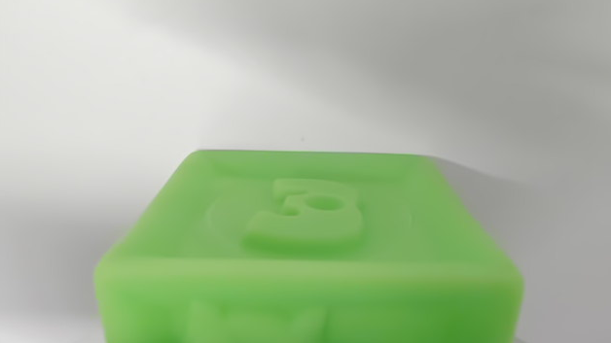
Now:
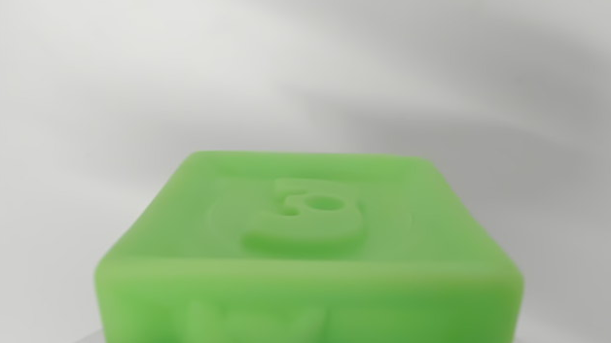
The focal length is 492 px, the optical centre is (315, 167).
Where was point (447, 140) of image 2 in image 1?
[554, 218]
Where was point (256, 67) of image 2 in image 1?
[211, 91]
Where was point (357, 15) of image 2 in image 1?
out of view
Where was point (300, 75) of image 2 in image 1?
[291, 105]
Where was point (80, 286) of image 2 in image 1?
out of view
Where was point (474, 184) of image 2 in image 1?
[597, 291]
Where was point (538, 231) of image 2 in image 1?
out of view
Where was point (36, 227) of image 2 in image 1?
out of view
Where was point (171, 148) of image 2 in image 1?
[66, 231]
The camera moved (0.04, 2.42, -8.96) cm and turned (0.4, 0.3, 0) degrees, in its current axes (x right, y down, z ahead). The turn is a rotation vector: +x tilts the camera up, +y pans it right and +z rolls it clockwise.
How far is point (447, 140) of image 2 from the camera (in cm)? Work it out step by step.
In image 1: (554, 218)
Lens distortion: small
Without the rotation = (554, 218) rotated by (-0.4, -0.3, 0) degrees = (551, 221)
Parallax in x = 551 - 447 = 104 px
Pixels from centre = 551 - 315 = 236 px
Depth = (focal length * move right - pixels from centre * move ahead) / parallax = (492 * 0.04 - 236 * (-8.96)) / 104 = (19.68 - (-2114.56)) / 104 = 2134.24 / 104 = 20.5 cm
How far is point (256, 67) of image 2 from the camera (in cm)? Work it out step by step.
In image 1: (211, 91)
Lens distortion: small
Without the rotation = (211, 91) rotated by (-0.4, -0.3, 0) degrees = (208, 94)
Parallax in x = 208 - 256 = -48 px
Pixels from centre = 208 - 315 = -107 px
Depth = (focal length * move right - pixels from centre * move ahead) / parallax = (492 * 0.04 - (-107) * (-8.96)) / (-48) = (19.68 - 958.72) / (-48) = -939.04 / (-48) = 19.6 cm
